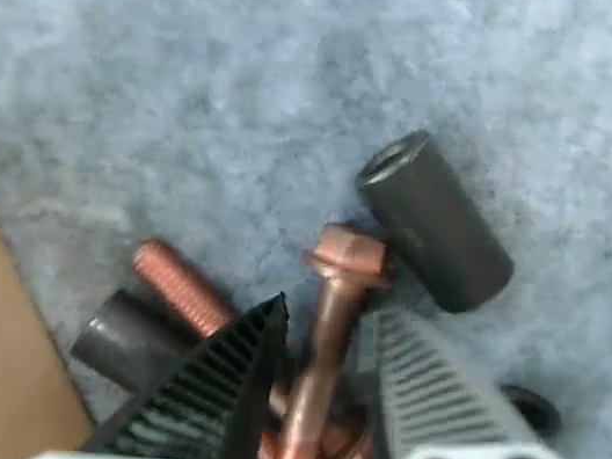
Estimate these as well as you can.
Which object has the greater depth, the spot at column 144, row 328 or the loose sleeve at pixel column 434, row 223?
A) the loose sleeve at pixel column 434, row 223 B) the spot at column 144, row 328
B
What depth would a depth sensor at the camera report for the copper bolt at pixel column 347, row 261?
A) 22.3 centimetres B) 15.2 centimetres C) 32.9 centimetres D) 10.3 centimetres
D
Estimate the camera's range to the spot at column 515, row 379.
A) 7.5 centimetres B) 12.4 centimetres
B
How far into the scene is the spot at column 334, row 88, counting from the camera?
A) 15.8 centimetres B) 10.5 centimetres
B
